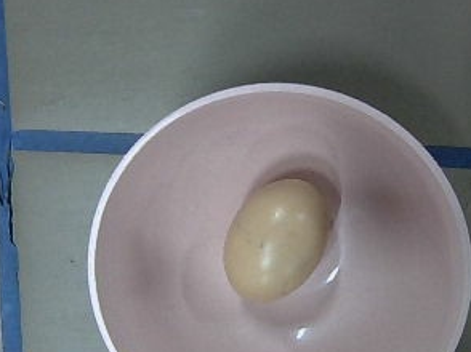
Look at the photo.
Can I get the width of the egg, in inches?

About 1.6 inches

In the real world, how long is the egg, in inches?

About 2.3 inches

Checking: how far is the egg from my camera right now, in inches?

About 12.5 inches

